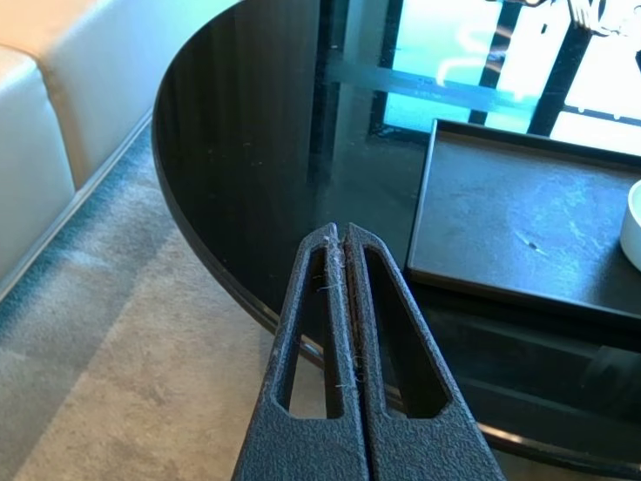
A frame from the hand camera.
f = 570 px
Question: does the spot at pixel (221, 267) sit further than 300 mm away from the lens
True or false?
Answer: true

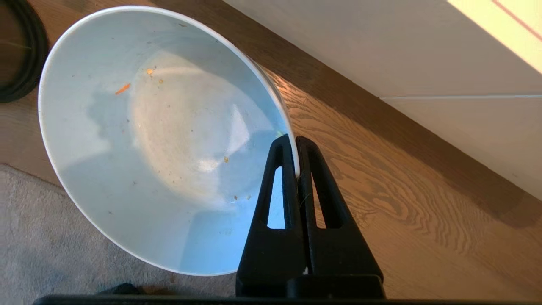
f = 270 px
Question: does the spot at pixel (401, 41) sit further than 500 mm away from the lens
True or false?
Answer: false

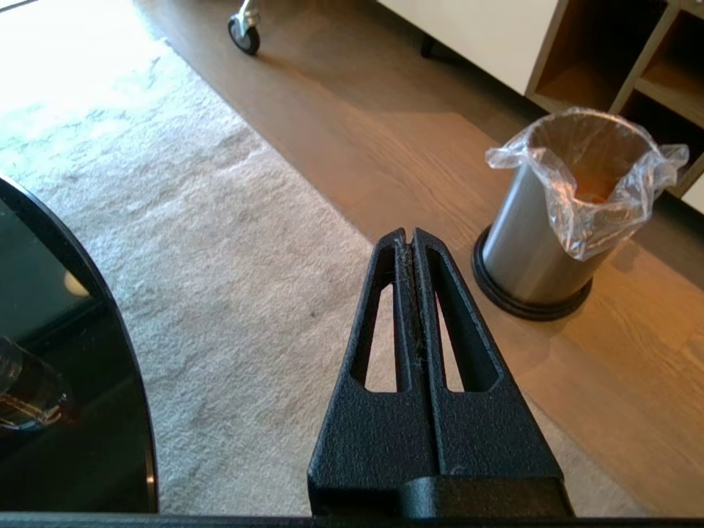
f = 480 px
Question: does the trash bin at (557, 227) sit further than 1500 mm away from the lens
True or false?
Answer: false

